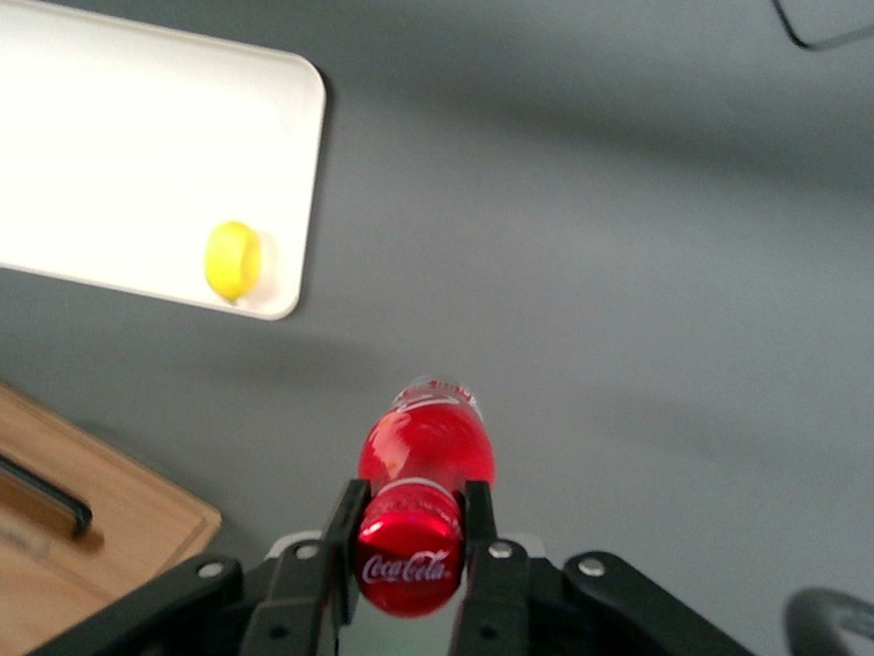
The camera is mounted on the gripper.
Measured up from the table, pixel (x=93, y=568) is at 119 millimetres.
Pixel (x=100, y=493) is 48 millimetres above the table.
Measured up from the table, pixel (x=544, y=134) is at 0 millimetres.
